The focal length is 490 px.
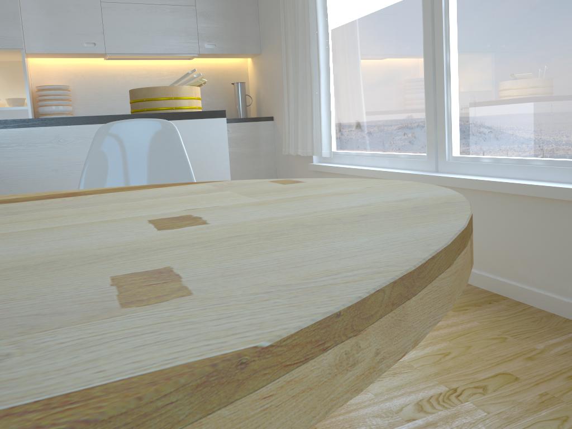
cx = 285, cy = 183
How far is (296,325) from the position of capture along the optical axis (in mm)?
292

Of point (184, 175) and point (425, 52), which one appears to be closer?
point (184, 175)

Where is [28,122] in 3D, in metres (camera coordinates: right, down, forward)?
(-1.14, -0.27, 2.18)

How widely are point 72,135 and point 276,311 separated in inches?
86.3

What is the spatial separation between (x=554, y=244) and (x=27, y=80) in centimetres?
368

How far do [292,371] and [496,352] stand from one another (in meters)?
1.73

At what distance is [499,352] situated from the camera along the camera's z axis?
177cm

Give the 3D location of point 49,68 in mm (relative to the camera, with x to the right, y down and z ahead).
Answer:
(-2070, -1000, 4325)

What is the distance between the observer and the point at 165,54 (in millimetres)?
4363

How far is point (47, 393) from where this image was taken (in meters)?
0.23

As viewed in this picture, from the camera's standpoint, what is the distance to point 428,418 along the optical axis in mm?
1401

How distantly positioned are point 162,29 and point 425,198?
405 centimetres

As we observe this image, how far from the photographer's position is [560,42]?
6.66 ft

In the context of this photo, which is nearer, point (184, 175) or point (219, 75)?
point (184, 175)

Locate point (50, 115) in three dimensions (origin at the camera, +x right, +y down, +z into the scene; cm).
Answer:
(-196, -56, 411)

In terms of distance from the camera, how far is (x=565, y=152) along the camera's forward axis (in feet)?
6.76

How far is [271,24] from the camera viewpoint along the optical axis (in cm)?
443

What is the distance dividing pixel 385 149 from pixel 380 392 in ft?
6.26

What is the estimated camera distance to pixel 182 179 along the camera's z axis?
1.60 metres

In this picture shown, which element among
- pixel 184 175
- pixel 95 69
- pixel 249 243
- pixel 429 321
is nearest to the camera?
pixel 429 321

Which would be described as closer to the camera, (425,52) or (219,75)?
(425,52)

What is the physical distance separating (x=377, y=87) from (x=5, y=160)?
85.4 inches

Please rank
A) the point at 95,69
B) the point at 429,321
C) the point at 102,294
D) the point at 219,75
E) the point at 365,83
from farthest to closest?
1. the point at 219,75
2. the point at 95,69
3. the point at 365,83
4. the point at 429,321
5. the point at 102,294
